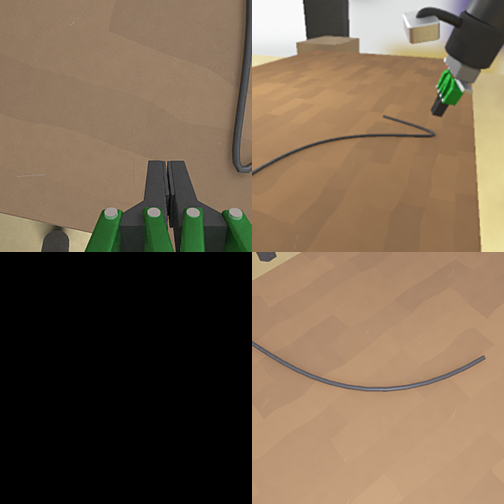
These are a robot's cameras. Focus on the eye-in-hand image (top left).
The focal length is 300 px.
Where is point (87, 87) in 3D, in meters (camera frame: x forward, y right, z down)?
(0.226, -0.029, -0.029)

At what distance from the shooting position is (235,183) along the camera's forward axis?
0.850 feet

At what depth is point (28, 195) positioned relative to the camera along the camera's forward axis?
0.231 meters

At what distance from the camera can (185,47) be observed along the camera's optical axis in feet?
0.765

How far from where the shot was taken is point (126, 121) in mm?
235

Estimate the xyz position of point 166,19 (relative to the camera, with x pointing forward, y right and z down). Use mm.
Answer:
(228, 31, -81)

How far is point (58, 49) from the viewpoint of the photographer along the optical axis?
0.718 feet

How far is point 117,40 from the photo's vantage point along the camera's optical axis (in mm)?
224

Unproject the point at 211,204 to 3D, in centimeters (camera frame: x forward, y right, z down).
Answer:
(25.8, 7.6, 6.9)

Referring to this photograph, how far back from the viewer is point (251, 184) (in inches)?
10.32

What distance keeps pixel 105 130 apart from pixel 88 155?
0.023 metres

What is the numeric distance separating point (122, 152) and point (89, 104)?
46 mm

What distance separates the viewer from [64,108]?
22.6 cm

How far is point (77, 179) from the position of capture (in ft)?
0.773
